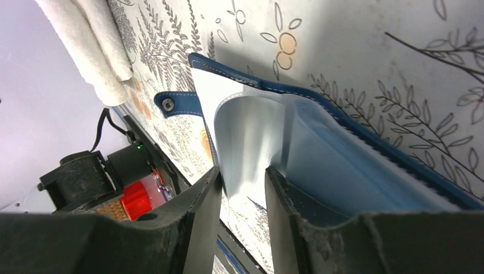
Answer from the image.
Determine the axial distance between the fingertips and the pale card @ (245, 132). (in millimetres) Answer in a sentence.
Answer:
The forward distance from the fingertips along the tool axis to the pale card @ (245, 132) is 8 millimetres.
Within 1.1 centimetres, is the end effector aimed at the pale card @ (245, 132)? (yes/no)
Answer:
no
